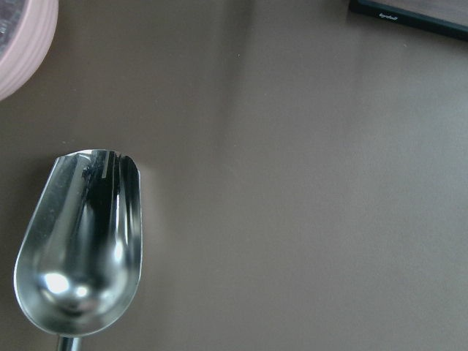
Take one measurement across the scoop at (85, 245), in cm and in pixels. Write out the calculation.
Actual size: about 14.6 cm
Edge pixels: (56, 333), (117, 153)
Size in the image = sqrt((117 - 56)^2 + (333 - 153)^2) = 190 px
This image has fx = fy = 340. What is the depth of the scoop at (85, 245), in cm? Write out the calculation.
Depth = focal length * actual size / size in the image = 340 * 14.6 / 190 = 26.1 cm
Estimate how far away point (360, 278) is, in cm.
30.8
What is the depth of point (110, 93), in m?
0.30
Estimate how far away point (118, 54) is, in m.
0.29
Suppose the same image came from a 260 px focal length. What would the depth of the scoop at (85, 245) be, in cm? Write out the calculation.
Depth = focal length * actual size / size in the image = 260 * 14.6 / 190 = 20.0 cm
